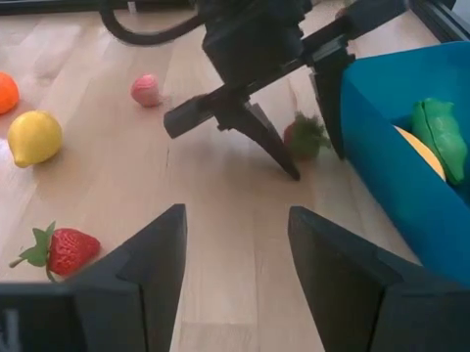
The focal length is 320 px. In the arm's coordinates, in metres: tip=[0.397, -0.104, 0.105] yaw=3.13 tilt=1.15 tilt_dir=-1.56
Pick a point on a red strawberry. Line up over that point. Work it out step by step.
Red strawberry: pixel (305, 132)
Where the gripper would land: (231, 339)
Error right in the image ≈ 0.071 m
Error up in the image ≈ 0.153 m
Image right, in the arm's axes = (cos(yaw), sin(yaw)) = (cos(3.13), sin(3.13)) = (-1.000, 0.012)
Image up, in the arm's axes = (-sin(yaw), cos(yaw)) = (-0.012, -1.000)
Move = error right × image right + error up × image up = 0.071 × (-1.000, 0.012) + 0.153 × (-0.012, -1.000) = (-0.073, -0.152) m
Goal = tip + move = (0.397, -0.104) + (-0.073, -0.152) = (0.324, -0.256) m
Length of the move = √((-0.073)² + (-0.152)²) = 0.169 m
Lined up before moving (within 0.02 m)? 0.169 ≥ 0.02, so no
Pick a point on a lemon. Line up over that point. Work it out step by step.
Lemon: pixel (34, 132)
Where the gripper would land: (231, 339)
Error right in the image ≈ -0.163 m
Error up in the image ≈ 0.158 m
Image right, in the arm's axes = (cos(yaw), sin(yaw)) = (cos(3.13), sin(3.13)) = (-1.000, 0.012)
Image up, in the arm's axes = (-sin(yaw), cos(yaw)) = (-0.012, -1.000)
Move = error right × image right + error up × image up = -0.163 × (-1.000, 0.012) + 0.158 × (-0.012, -1.000) = (0.161, -0.160) m
Goal = tip + move = (0.397, -0.104) + (0.161, -0.160) = (0.558, -0.264) m
Length of the move = √(0.161² + (-0.160)²) = 0.227 m
Lined up before moving (within 0.02 m)? 0.227 ≥ 0.02, so no
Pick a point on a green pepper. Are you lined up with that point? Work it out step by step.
Green pepper: pixel (435, 123)
Where the gripper would land: (231, 339)
Error right in the image ≈ 0.171 m
Error up in the image ≈ 0.144 m
Image right, in the arm's axes = (cos(yaw), sin(yaw)) = (cos(3.13), sin(3.13)) = (-1.000, 0.012)
Image up, in the arm's axes = (-sin(yaw), cos(yaw)) = (-0.012, -1.000)
Move = error right × image right + error up × image up = 0.171 × (-1.000, 0.012) + 0.144 × (-0.012, -1.000) = (-0.173, -0.142) m
Goal = tip + move = (0.397, -0.104) + (-0.173, -0.142) = (0.224, -0.246) m
Length of the move = √((-0.173)² + (-0.142)²) = 0.224 m
Lined up (within 0.02 m)? 0.224 ≥ 0.02, so no
